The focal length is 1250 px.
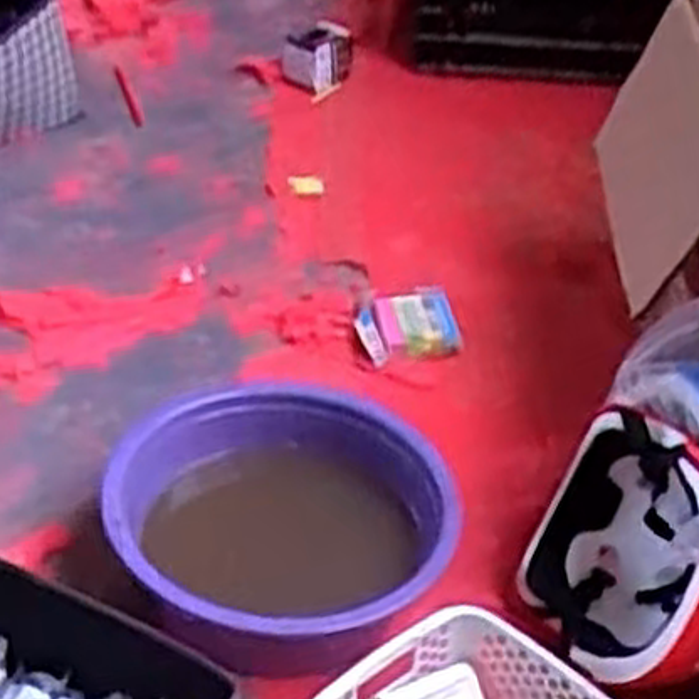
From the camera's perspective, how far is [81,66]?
6.749 feet

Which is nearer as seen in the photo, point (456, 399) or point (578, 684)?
point (578, 684)

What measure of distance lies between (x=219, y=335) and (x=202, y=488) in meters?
0.271

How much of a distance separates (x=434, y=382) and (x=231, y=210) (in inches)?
17.53

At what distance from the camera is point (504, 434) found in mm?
1311

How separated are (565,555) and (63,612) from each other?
44.8 centimetres

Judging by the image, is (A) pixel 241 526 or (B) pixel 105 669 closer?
(B) pixel 105 669

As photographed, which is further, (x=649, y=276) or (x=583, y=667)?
(x=649, y=276)

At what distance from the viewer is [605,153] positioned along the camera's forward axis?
1325 mm

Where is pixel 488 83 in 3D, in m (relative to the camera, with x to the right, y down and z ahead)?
(0.194, -0.371, 1.859)

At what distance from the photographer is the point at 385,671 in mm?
940

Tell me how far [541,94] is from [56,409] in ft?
2.859

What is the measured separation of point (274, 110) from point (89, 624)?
3.770 feet

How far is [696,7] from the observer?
133.6 cm

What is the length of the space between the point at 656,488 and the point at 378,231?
2.112 feet

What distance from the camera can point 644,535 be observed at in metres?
1.086

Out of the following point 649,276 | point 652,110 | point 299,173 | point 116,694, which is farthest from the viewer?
point 299,173

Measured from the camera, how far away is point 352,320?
1417mm

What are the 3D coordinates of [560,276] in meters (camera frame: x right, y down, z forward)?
(0.236, -0.078, 1.445)

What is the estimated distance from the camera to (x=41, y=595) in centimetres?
87.9

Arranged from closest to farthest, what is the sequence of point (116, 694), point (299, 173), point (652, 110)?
point (116, 694) → point (652, 110) → point (299, 173)

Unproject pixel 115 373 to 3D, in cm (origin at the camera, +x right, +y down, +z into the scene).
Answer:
(-25.9, 2.8, 137.8)

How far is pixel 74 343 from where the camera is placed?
1433 millimetres
